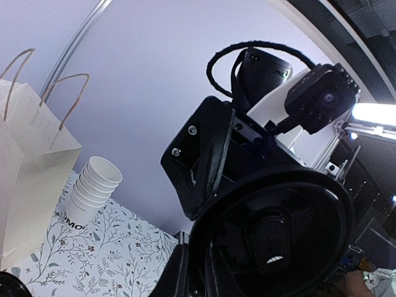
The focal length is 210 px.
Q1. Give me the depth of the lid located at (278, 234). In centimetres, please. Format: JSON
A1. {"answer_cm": 9.1}

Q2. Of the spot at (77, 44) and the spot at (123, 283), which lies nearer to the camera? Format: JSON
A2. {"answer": "spot at (123, 283)"}

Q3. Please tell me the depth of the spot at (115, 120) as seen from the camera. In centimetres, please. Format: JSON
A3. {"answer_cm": 69.7}

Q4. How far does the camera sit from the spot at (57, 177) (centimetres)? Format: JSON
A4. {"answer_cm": 26.0}

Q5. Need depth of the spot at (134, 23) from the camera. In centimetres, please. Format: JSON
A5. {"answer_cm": 63.7}

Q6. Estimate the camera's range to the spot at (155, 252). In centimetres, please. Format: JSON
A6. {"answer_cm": 58.0}

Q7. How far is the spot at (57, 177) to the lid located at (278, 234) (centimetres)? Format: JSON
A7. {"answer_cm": 29.5}

